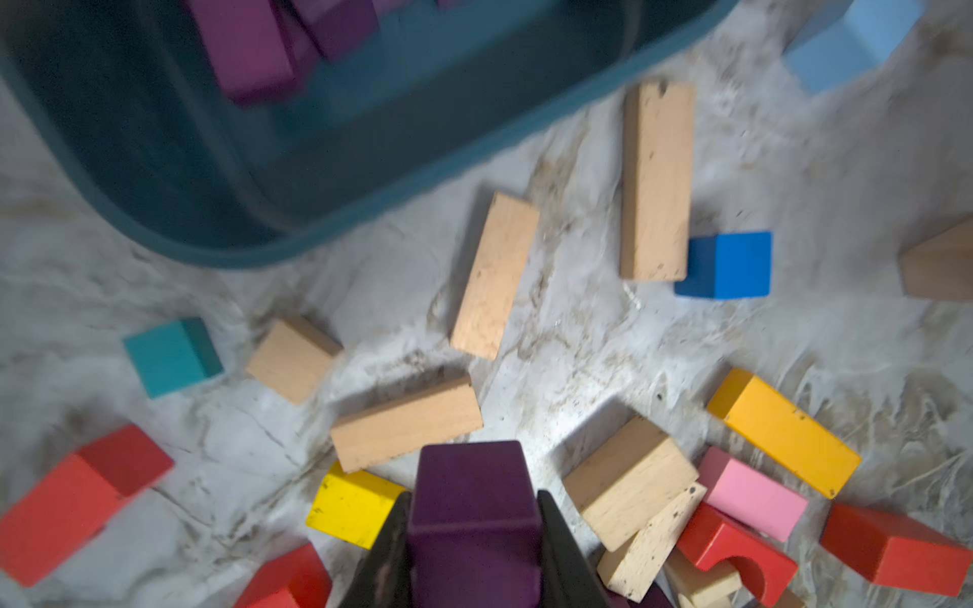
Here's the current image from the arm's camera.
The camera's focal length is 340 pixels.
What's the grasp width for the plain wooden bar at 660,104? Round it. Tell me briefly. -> Close to 0.03m.
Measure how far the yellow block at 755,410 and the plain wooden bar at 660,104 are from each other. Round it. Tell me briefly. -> About 0.16m, straight-line.
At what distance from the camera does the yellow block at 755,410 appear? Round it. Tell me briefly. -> 0.18m from the camera.
